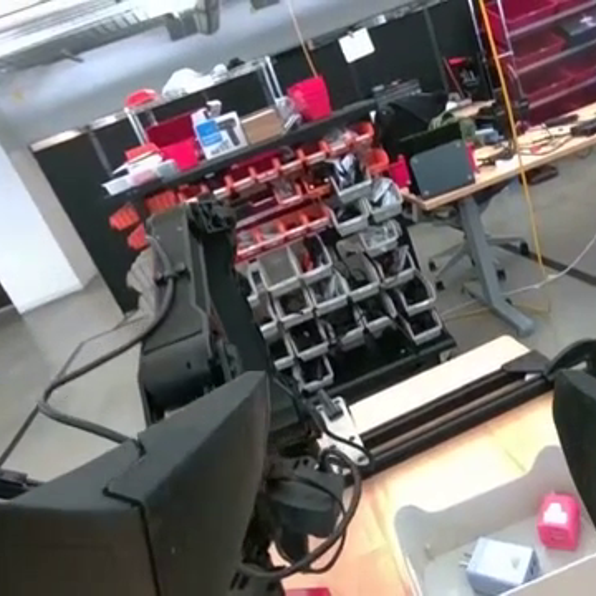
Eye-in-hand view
What's the range from the camera to the pink cube seen at (560, 507)?
Answer: approximately 52.6 centimetres
Edge to edge, how wide is the pink cube seen at (560, 507)?
Answer: approximately 3.9 centimetres
